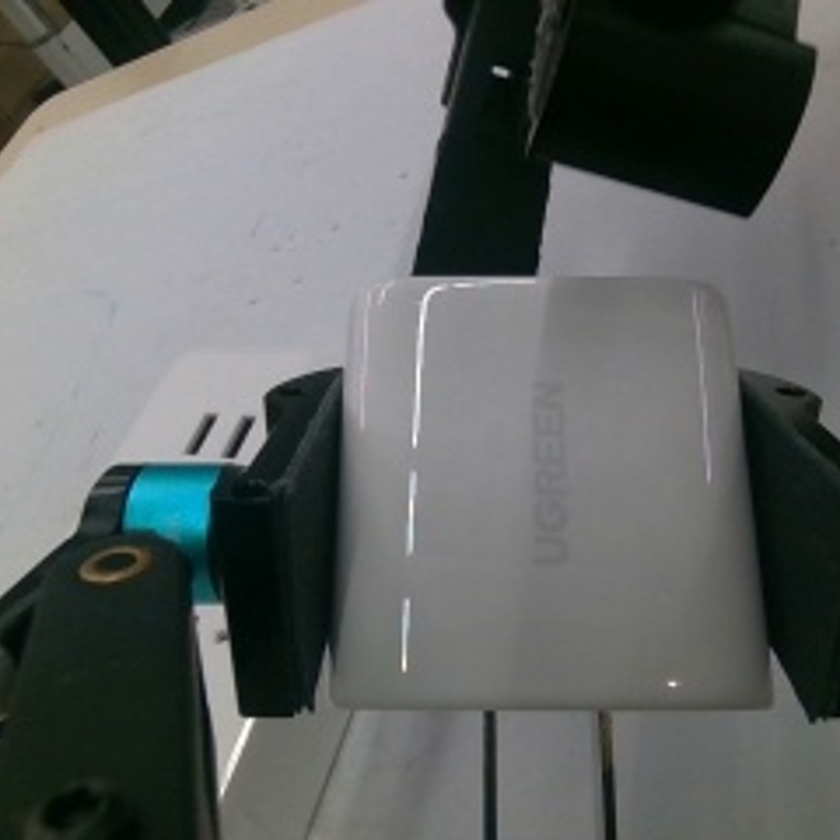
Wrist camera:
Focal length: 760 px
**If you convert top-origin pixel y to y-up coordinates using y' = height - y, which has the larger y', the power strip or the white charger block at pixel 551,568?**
The power strip.

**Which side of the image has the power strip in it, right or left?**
Left.

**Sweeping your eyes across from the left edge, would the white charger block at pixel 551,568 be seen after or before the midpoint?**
After.

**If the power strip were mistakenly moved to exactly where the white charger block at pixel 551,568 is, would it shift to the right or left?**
Right.

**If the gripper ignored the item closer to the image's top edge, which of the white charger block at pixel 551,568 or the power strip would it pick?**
The white charger block.

